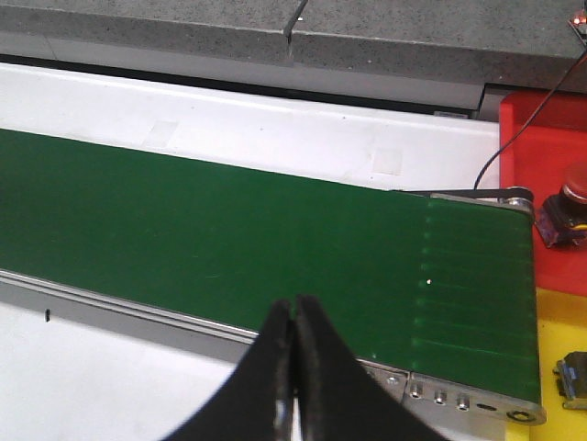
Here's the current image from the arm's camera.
> By how much should the gripper move forward to bring its tips level with the green conveyor belt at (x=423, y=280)?
a) 902 mm b) 535 mm c) 189 mm d) 318 mm
c
> Does the green conveyor belt lie left or right of the jaws?
a) left b) right
b
